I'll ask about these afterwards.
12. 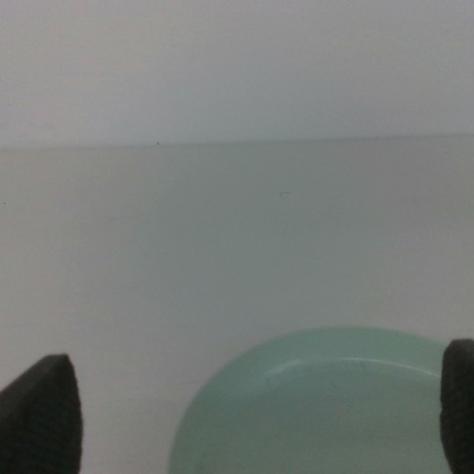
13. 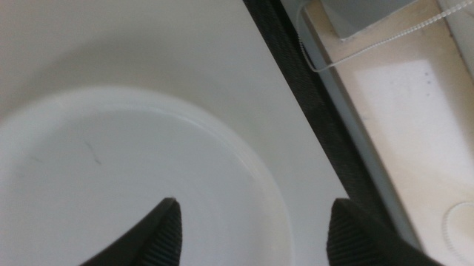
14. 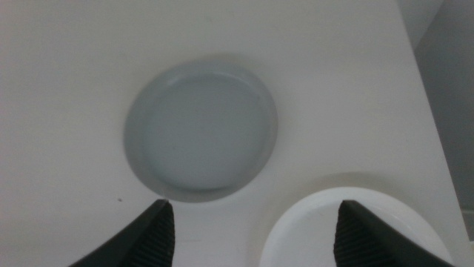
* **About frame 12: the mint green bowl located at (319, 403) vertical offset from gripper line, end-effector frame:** down 121 mm
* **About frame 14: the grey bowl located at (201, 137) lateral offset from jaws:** left 52 mm
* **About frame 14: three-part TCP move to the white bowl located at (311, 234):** right 73 mm, down 158 mm, forward 204 mm
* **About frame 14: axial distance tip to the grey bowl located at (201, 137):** 287 mm
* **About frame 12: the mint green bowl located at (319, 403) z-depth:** 312 mm
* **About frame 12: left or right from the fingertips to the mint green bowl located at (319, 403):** right
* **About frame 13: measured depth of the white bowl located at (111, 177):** 192 mm
